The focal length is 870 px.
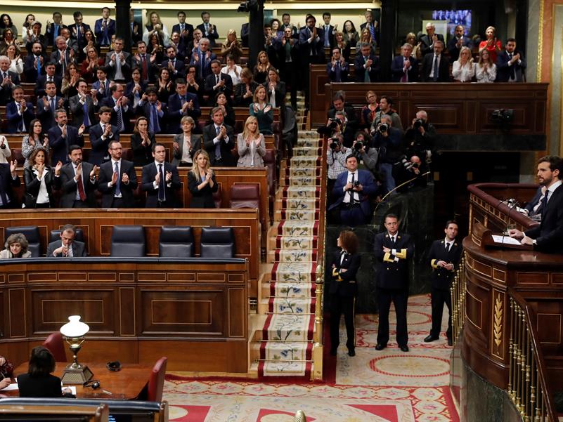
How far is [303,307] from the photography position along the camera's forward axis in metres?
8.55

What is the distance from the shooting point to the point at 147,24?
52.0 feet

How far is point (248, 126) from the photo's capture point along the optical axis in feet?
31.8

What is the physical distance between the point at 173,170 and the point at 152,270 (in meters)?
1.72

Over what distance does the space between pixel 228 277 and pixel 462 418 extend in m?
2.40

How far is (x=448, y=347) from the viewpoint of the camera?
8.56m

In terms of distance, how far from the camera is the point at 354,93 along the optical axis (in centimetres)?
1237

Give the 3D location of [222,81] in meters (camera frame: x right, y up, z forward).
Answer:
(-0.79, 1.74, 11.64)

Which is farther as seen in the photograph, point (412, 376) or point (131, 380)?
point (412, 376)

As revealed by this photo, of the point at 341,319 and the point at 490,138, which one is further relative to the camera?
the point at 490,138

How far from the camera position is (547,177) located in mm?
5458

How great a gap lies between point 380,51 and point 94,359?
24.6ft

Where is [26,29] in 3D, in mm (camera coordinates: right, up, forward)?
(-4391, 3121, 14928)

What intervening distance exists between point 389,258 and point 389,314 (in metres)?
1.24

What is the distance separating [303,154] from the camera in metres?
11.7

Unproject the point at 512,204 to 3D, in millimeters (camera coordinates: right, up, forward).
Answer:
(2072, 57, 7774)

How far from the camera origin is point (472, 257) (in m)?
5.70

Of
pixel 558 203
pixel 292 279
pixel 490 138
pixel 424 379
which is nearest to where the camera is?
pixel 558 203

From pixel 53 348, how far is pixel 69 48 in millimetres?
7849

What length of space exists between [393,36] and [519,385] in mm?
9308

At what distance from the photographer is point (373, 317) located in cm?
996

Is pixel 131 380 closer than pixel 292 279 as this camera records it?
Yes

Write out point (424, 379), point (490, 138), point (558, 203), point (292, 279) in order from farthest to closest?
point (490, 138), point (292, 279), point (424, 379), point (558, 203)
